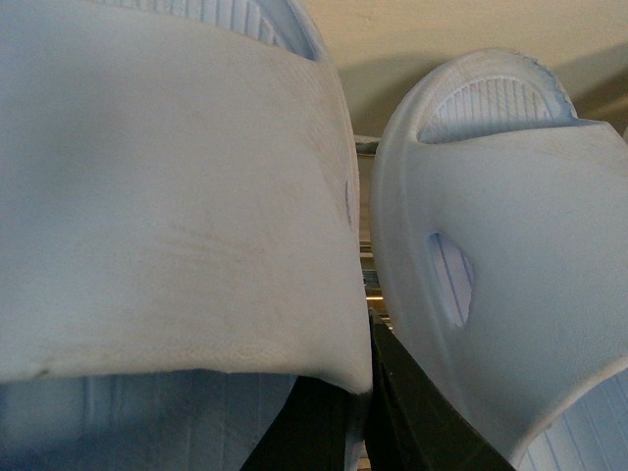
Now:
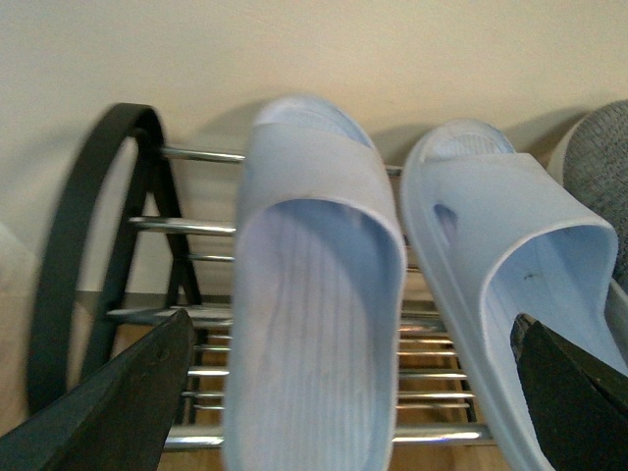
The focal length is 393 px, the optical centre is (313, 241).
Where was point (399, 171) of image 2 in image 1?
[375, 145]
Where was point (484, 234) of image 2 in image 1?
[531, 328]
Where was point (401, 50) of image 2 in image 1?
out of view
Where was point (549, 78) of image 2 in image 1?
out of view
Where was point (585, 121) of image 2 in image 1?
out of view
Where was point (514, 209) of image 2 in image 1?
[599, 278]
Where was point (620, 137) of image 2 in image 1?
out of view
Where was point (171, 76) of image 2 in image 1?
out of view
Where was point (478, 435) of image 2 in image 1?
out of view
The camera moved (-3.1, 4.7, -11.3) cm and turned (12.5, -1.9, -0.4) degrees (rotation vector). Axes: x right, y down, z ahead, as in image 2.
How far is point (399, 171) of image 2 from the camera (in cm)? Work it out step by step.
In image 1: (375, 145)
Lens distortion: small
Without the rotation = (375, 145) rotated by (-12.5, 1.9, 0.4) degrees = (387, 233)
Parallax in y = 233 - 171 = 62 px
Pixels from centre = 233 - 241 = -8 px
Depth = (focal length × move down - pixels from centre × move ahead) / parallax = (393 × 4.7 - (-8) × (-11.3)) / 62 = (1847.1 - 90.4) / 62 = 1756.7 / 62 = 28.3 cm
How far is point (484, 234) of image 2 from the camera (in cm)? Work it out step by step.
In image 1: (531, 328)
Lens distortion: small
Without the rotation = (531, 328) rotated by (-12.5, 1.9, 0.4) degrees = (566, 429)
Parallax in y = 429 - 234 = 195 px
Pixels from centre = 429 - 241 = 188 px
Depth = (focal length × move down - pixels from centre × move ahead) / parallax = (393 × 4.7 - 188 × (-11.3)) / 195 = (1847.1 - (-2124.4)) / 195 = 3971.5 / 195 = 20.4 cm
